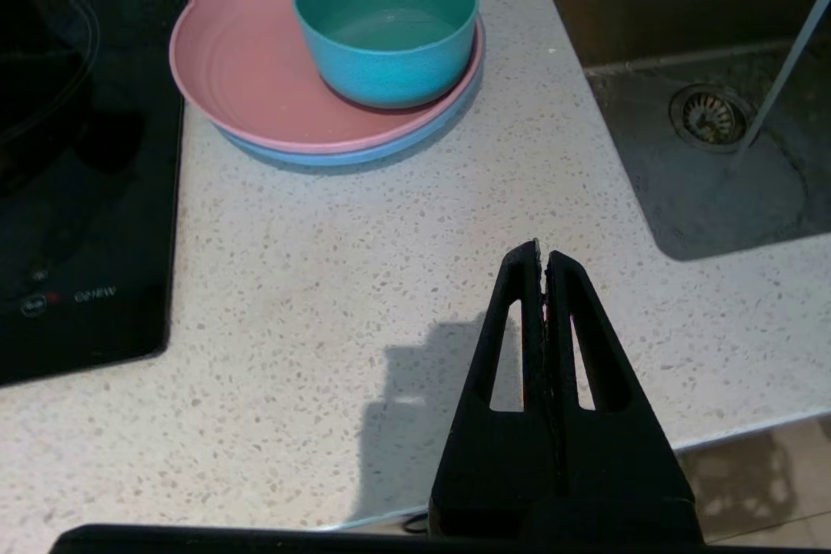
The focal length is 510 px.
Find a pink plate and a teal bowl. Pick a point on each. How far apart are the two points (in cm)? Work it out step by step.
Pink plate: at (246, 75), depth ≈ 34.3 cm
Teal bowl: at (376, 33), depth ≈ 36.4 cm
Gap across the image ≈ 9.2 cm
Depth gap = 36.4 - 34.3 = 2.1 cm
Straight-line distance = sqrt(gap across the image^2 + depth gap^2) = sqrt(9.2^2 + 2.1^2) = 9.4 cm
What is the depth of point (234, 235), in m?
0.310
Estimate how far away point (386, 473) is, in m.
0.254
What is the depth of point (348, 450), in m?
0.258
